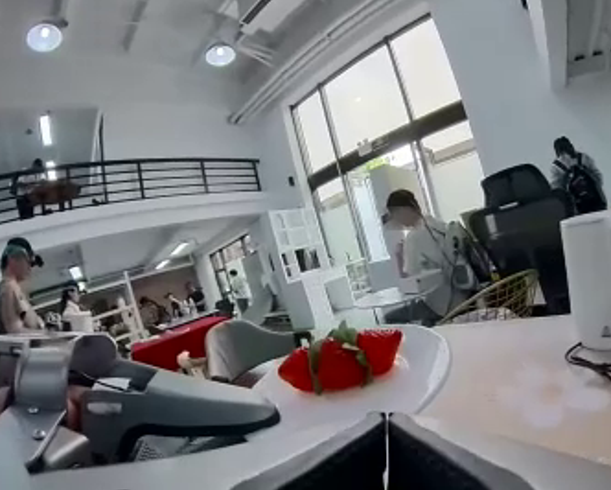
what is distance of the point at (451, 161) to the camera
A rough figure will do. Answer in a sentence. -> The z-distance from the camera to the point at (451, 161) is 13 feet.
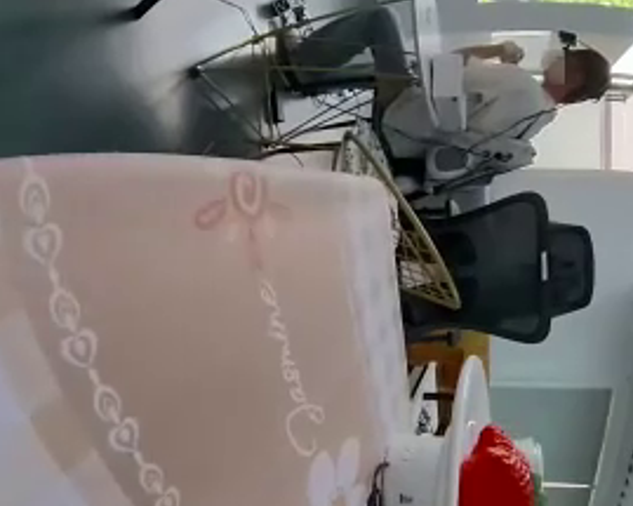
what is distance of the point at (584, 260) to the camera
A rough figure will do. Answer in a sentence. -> The z-distance from the camera to the point at (584, 260) is 3 feet.
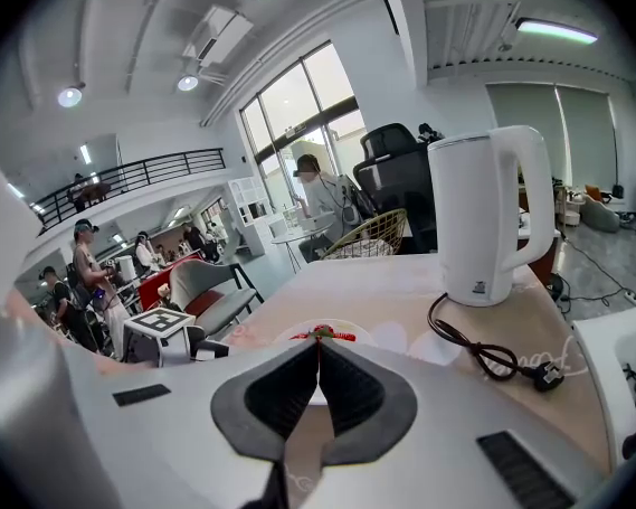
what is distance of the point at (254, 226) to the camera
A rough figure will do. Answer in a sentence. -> The z-distance from the camera to the point at (254, 226) is 12 feet.
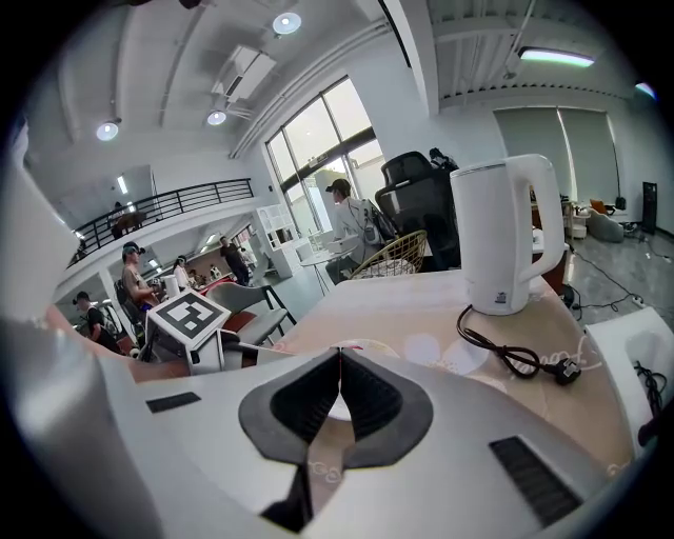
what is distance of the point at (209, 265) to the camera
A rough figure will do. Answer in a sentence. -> The z-distance from the camera to the point at (209, 265) is 18 feet.
